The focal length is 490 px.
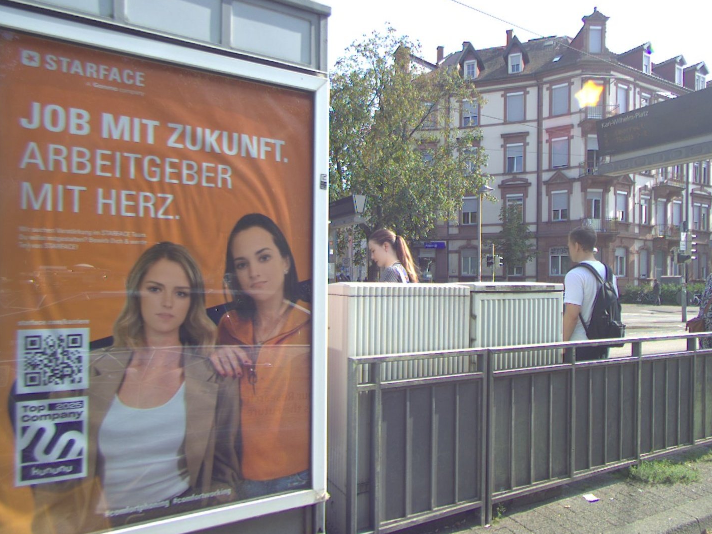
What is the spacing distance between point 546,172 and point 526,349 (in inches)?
1373

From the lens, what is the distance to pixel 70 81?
6.08 feet

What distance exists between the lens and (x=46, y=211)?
1.79m

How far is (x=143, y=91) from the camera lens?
1.95 m

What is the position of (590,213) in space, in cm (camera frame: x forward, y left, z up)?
(3348, -1623, 355)

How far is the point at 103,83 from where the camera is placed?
1890 mm

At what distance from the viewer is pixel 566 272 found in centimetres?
368

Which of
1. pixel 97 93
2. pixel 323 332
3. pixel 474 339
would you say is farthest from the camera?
pixel 474 339

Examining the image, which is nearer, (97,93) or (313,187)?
(97,93)

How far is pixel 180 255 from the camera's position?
201 centimetres

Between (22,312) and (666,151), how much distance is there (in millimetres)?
5556

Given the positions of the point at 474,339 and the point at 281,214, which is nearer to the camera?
the point at 281,214

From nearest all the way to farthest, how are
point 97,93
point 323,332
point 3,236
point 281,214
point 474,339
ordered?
point 3,236
point 97,93
point 281,214
point 323,332
point 474,339

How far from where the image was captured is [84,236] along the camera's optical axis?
6.12 feet

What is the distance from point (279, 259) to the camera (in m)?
2.17

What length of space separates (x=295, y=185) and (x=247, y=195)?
0.22 metres

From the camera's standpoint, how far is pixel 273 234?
217 cm

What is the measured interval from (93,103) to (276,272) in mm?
911

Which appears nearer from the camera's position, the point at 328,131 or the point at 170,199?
the point at 170,199

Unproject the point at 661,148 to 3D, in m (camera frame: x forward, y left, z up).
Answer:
(5.05, -3.20, 1.20)

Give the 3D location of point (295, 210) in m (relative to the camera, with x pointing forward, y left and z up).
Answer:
(2.22, 0.27, 0.24)

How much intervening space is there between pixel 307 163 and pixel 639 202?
1571 inches

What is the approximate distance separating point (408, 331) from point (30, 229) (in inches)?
67.7
